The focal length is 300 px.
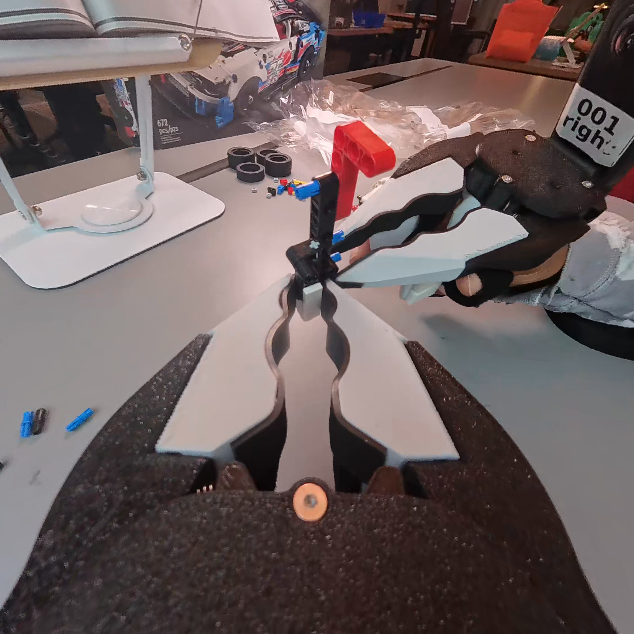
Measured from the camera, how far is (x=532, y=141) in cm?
18.2

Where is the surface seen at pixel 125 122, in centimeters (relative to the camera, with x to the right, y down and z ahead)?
(-31.5, -32.2, 47.2)

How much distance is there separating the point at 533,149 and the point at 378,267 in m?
0.126

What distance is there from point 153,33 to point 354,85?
76.5 cm

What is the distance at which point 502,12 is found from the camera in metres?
1.953

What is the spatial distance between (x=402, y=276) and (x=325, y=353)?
117 mm

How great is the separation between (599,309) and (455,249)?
0.206 m

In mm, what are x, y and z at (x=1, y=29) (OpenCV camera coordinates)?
(-201, -183, 178)

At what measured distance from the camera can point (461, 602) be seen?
0.141ft

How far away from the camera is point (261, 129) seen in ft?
1.834

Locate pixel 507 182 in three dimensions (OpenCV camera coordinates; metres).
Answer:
(0.105, -0.075, 0.166)

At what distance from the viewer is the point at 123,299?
0.268 m

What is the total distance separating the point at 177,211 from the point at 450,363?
1.169 feet

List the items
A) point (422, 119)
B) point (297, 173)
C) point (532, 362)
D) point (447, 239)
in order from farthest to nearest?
point (422, 119) > point (297, 173) > point (532, 362) > point (447, 239)

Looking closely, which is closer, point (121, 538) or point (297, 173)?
point (121, 538)

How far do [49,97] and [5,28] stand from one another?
75.11 inches

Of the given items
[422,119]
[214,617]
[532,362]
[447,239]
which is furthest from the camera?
[422,119]

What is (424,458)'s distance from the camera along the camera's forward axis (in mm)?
64

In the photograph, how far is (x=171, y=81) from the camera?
0.449m

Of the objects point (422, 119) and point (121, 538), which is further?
point (422, 119)

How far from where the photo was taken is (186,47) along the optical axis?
10.60 inches

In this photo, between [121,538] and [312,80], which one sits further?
[312,80]

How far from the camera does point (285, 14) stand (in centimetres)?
50.2
